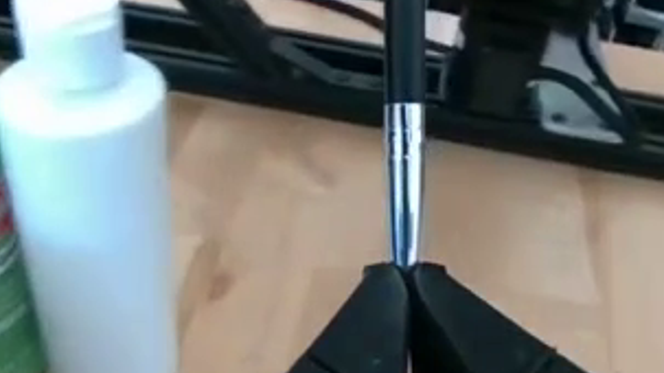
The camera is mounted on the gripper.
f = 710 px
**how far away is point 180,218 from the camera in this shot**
0.366 metres.

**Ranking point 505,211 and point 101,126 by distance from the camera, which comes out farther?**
Point 505,211.

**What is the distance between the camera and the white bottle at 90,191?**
0.205 metres.

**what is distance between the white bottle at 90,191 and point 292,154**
0.218 metres.

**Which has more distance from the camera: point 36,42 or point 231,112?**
Point 231,112.

